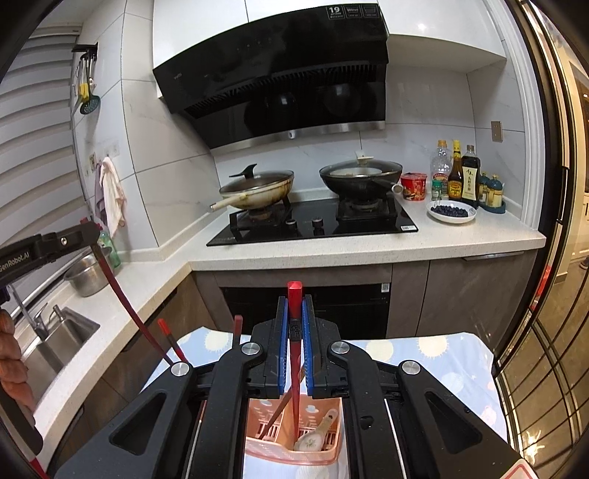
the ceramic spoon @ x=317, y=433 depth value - 21.2 cm.
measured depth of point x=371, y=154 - 101.3 cm.
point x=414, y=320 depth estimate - 70.7 cm.
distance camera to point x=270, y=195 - 84.1 cm.
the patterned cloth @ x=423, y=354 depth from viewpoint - 34.6 cm.
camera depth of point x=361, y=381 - 5.6 cm.
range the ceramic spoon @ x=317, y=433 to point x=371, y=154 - 111.0 cm.
